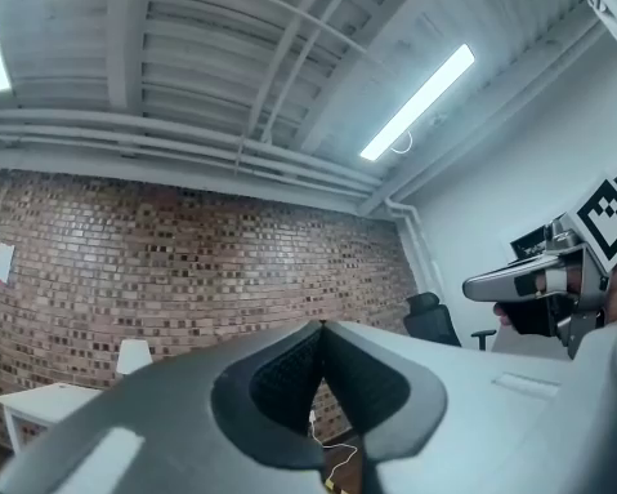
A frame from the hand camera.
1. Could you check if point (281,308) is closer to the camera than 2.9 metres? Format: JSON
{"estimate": true}
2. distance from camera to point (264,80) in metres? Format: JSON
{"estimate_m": 1.1}
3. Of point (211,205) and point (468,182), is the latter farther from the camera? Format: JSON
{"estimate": true}
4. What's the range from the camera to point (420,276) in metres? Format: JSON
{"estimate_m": 2.7}
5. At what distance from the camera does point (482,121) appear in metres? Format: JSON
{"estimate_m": 1.2}
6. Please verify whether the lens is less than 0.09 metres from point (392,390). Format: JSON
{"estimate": true}
